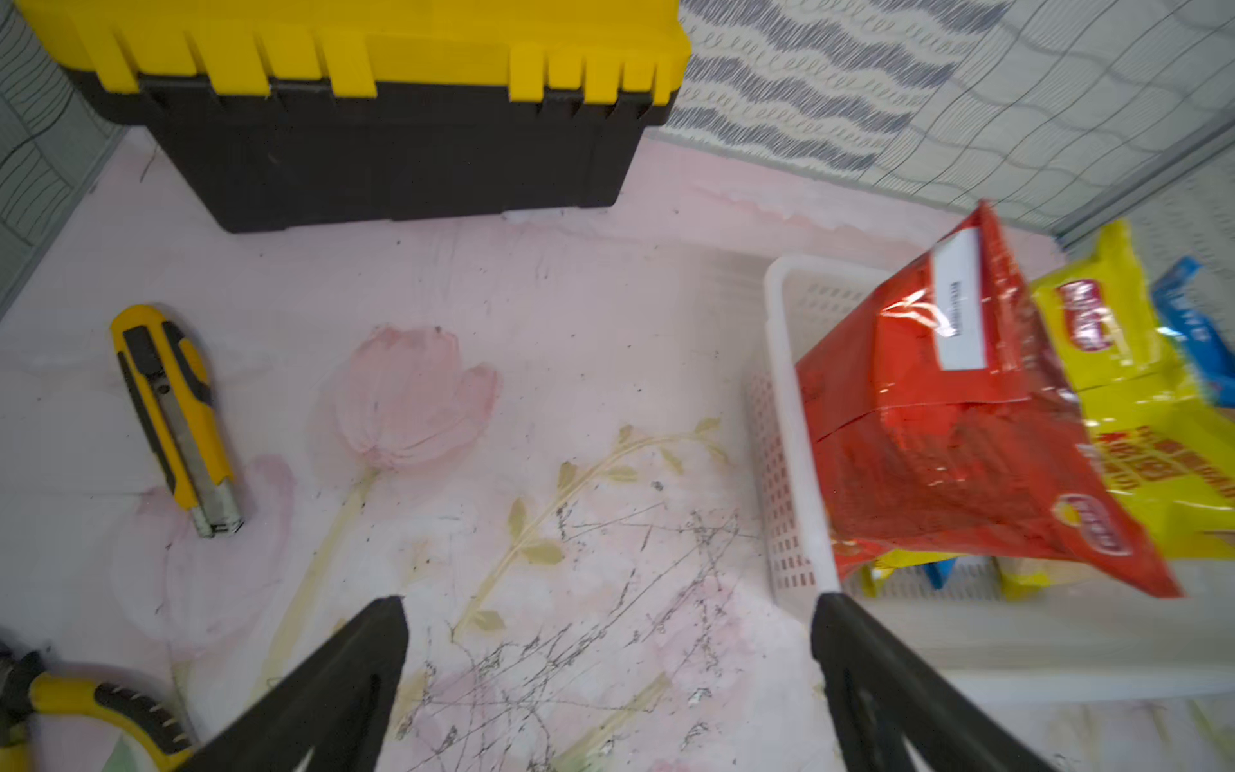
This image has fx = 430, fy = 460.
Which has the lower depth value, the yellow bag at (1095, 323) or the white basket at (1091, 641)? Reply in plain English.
Of the yellow bag at (1095, 323) and the white basket at (1091, 641), the camera is closer to the yellow bag.
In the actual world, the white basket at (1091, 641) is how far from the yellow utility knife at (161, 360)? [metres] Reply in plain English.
A straight line from the white basket at (1091, 641) to the yellow utility knife at (161, 360) would be 0.672 m long.
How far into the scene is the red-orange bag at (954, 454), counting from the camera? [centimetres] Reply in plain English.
The red-orange bag at (954, 454) lies at roughly 19.8 cm from the camera.
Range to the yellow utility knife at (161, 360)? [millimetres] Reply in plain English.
The yellow utility knife at (161, 360) is at a depth of 267 mm.
